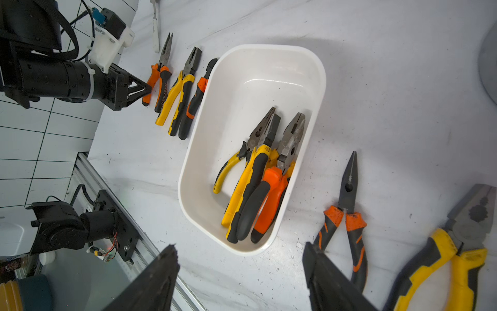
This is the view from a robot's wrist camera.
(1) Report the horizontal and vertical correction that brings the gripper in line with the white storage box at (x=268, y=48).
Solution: right by 0.033 metres, up by 0.103 metres
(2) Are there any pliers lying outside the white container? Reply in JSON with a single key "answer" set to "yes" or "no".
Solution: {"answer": "yes"}
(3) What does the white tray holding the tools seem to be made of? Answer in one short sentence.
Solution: It seems to be made of plastic.
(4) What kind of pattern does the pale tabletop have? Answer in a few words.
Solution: Faint grey marble-like veins
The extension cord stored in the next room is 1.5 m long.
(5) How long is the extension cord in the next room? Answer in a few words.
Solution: 1.5 m
